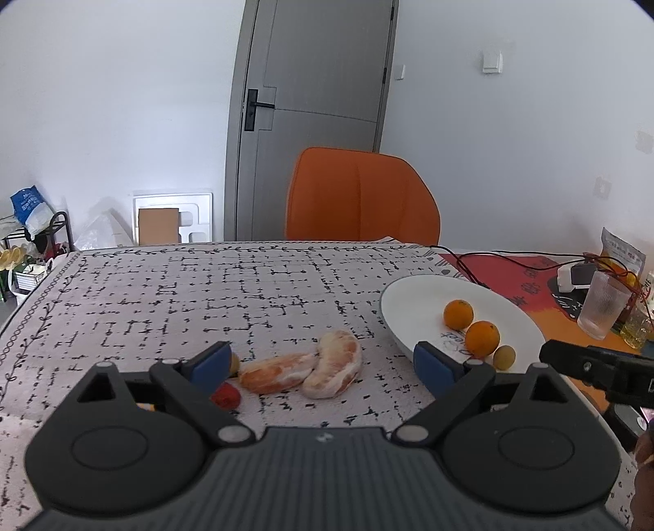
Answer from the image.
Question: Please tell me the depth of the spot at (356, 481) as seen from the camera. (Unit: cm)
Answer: Approximately 4.6 centimetres.

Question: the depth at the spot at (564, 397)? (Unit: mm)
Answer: Maybe 63 millimetres.

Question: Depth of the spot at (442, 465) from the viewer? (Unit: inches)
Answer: Approximately 1.9 inches.

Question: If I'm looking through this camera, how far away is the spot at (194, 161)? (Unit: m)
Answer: Roughly 1.450 metres from the viewpoint.

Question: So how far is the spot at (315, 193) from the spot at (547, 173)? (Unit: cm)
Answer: About 71.9 centimetres apart.

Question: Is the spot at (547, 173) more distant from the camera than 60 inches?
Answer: nope

